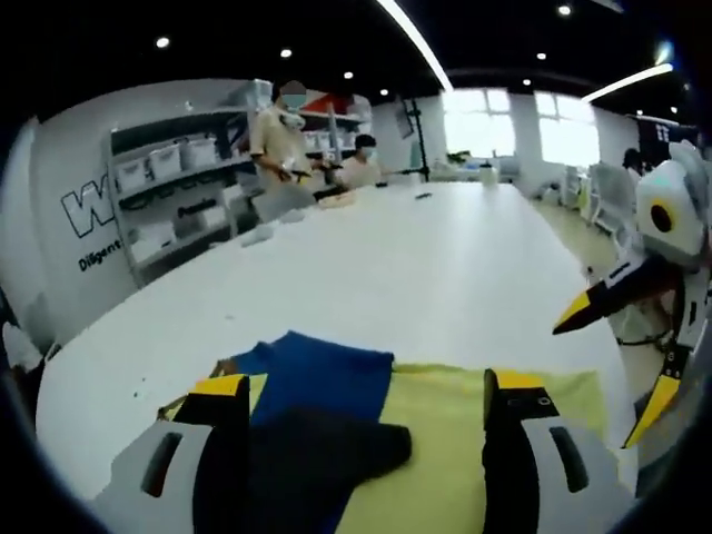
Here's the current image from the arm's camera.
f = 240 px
Comparing the point at (x=412, y=199) with the point at (x=407, y=274), the nearer to the camera is the point at (x=407, y=274).
Comparing the point at (x=264, y=376) with the point at (x=470, y=426), the nearer to the camera is the point at (x=470, y=426).
Comparing the point at (x=260, y=378) with the point at (x=533, y=168), the nearer to the camera is the point at (x=260, y=378).
The point at (x=502, y=128) is at a depth of 152.5 inches.
